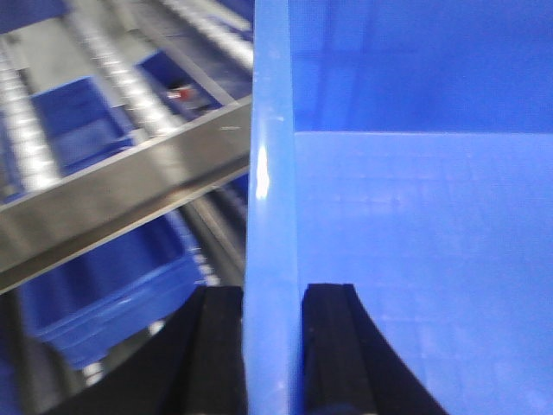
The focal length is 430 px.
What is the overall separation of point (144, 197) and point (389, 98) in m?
0.290

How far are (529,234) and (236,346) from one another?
28.0 centimetres

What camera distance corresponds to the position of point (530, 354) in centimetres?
25.7

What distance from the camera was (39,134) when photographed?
55.3cm

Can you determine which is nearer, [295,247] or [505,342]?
[295,247]

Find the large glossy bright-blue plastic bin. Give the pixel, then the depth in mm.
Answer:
(263, 173), 135 mm

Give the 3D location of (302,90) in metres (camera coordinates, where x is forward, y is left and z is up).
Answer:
(0.310, -0.027, 0.072)

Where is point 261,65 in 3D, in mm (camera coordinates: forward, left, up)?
(177, 2, 51)

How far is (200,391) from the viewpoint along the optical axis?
0.261ft

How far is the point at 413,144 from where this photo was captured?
0.331 metres

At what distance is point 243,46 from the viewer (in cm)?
69.5

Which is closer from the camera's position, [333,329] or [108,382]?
[108,382]

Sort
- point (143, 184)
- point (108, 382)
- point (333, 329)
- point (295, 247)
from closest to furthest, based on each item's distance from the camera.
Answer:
point (108, 382) → point (333, 329) → point (295, 247) → point (143, 184)

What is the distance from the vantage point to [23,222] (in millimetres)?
418

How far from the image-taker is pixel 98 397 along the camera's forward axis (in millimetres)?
69

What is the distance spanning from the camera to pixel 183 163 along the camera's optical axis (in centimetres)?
48.2

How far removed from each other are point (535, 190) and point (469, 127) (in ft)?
0.216

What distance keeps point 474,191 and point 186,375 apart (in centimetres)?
28.9
